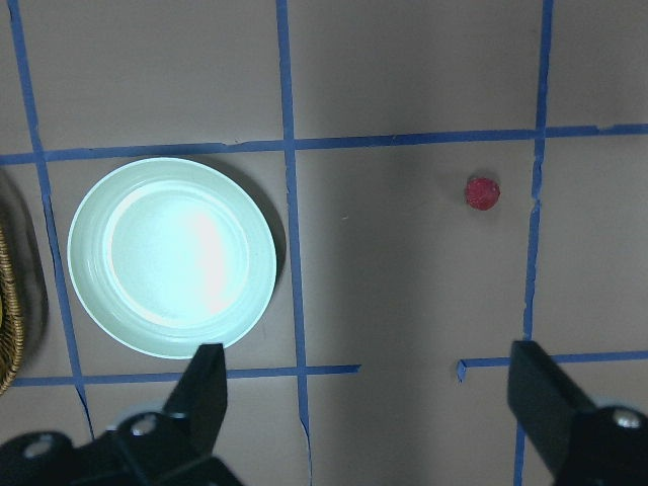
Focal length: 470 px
> Give me the depth of the surface at 305,414. Measure in centimeters.
52.0 cm
> camera to the surface at 323,337 distance pls
Measure in centimeters.
49.9 cm
> How far off is the surface at 323,337 from the surface at 326,351? Measure in centimeters.
1.7 cm
> So how far is the surface at 305,414 from the surface at 392,298? Measure in centimeters.
16.3 cm
> Quick one: depth of the surface at 252,469? Measure in centimeters.
53.6 cm
> From this vantage point, how far off is the surface at 392,298? Measure in centimeters.
49.0 cm
> Is the surface at 495,416 nearer the camera than the surface at 23,137 is? Return a boolean.
false
